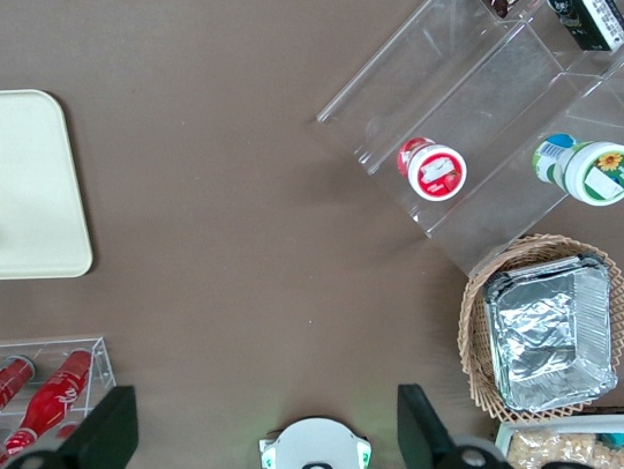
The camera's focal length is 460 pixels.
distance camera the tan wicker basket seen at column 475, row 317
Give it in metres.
0.651 m
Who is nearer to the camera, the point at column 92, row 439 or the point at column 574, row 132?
the point at column 92, row 439
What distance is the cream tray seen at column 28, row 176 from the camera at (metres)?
0.601 m
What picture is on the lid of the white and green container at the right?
A yellow flower
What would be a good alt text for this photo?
A robot gripper's view of a brown surface with a clear compartment tray, a basket, red bottles and a pale tray around the edges.
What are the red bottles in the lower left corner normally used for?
Holding drinks
